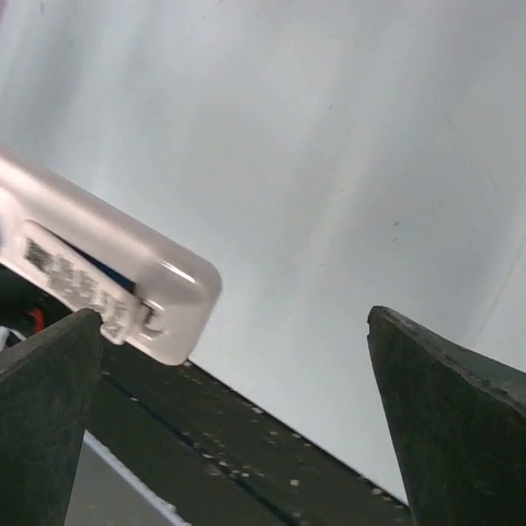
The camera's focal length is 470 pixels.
- What is the projected distance from the fingertips to the small white labelled battery cover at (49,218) along the approach direction? Report lengths in inches. Spell it out.
- Two inches
- How far left or right should I steer the arm to line up with the small white labelled battery cover? Report lengths in inches. Spell it out.
- Left three inches
